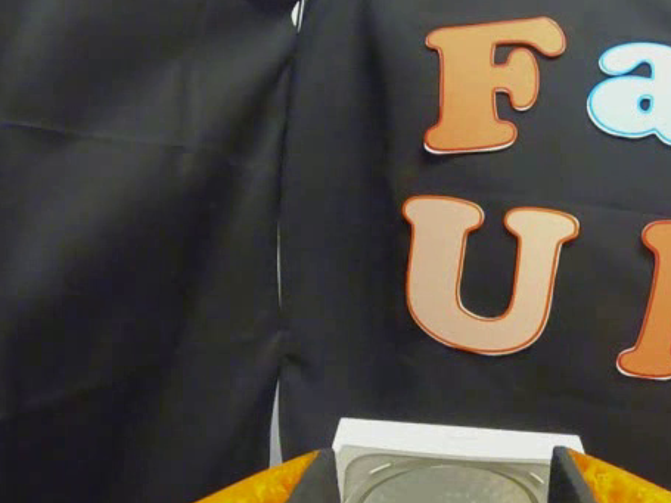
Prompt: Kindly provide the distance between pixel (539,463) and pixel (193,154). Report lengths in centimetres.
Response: 75.9 cm

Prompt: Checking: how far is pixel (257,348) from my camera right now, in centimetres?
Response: 102.0 cm

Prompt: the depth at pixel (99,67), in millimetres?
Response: 593 mm

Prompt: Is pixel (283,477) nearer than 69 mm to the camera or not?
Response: no

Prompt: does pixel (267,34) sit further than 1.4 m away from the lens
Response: no

